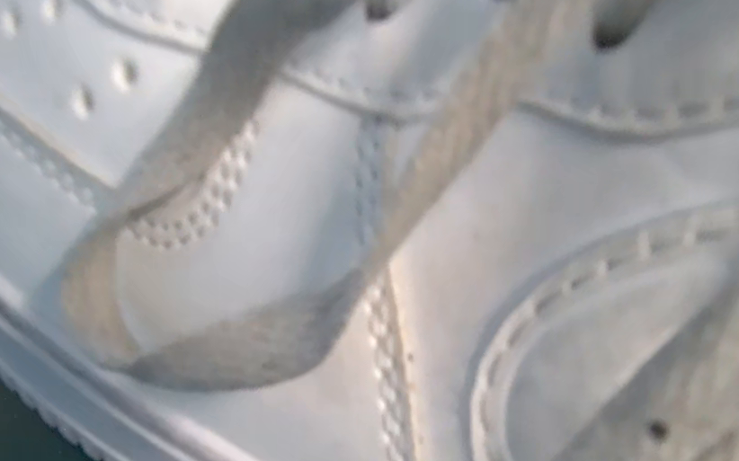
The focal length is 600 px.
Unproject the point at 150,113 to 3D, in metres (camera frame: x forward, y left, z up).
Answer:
(0.078, 0.024, 0.011)

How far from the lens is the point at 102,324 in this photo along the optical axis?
3.09 inches

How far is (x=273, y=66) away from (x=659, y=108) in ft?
0.129

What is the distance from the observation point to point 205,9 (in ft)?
0.250

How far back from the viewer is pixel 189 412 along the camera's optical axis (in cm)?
7.6

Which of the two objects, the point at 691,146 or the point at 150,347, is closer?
the point at 691,146

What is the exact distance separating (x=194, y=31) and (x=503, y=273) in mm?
42

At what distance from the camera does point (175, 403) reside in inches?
3.02

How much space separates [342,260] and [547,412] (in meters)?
0.026

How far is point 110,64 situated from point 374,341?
43 mm

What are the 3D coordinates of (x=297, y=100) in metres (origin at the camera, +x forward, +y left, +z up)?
(0.071, 0.007, 0.012)

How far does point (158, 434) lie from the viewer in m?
0.080

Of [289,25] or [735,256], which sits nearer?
[735,256]

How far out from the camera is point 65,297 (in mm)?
80

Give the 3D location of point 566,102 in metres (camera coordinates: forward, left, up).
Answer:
(0.059, -0.018, 0.010)

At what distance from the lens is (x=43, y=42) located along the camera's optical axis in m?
0.085

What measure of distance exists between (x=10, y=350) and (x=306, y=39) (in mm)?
59

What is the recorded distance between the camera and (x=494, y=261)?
0.061m

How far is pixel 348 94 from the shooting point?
0.225 ft
